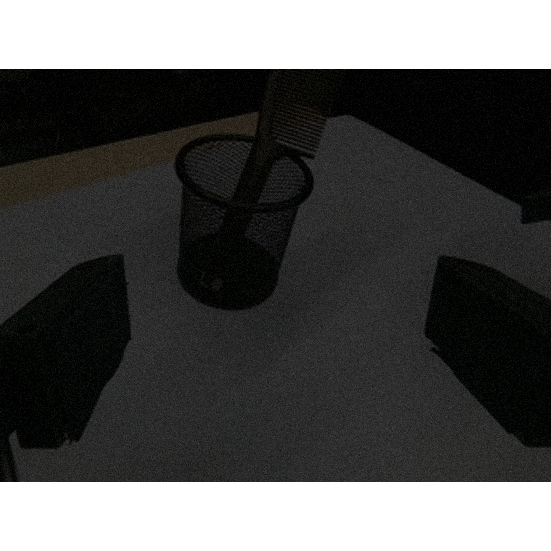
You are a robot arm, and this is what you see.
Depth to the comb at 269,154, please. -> 0.26 m
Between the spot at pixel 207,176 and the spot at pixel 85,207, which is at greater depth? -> The spot at pixel 85,207
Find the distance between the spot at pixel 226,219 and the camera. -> 0.22 m
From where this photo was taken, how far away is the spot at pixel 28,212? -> 0.31 m
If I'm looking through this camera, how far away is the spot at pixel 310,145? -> 0.26 m
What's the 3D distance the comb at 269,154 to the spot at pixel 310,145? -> 0.03 m
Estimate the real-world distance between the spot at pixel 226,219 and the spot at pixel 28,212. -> 0.21 m
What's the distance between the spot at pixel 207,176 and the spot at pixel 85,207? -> 0.13 m
